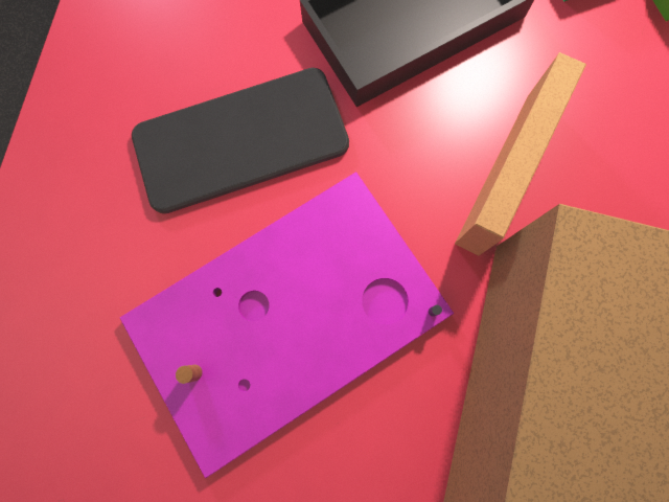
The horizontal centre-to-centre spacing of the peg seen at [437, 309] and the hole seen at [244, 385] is 12.5 cm.
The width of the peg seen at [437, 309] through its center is 0.6 cm.
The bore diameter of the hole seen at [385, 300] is 2.9 cm.
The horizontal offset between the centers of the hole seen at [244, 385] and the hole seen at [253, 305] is 4.9 cm.
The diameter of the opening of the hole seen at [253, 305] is 2.0 cm.
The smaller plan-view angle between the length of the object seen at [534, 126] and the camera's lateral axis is 62°.
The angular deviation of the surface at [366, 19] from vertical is 90°.
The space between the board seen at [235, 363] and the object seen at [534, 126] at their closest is 2.8 cm.
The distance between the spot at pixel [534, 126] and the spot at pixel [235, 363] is 22.8 cm.
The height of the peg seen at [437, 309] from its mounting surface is 1.3 cm.
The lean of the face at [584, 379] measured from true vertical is 90°.
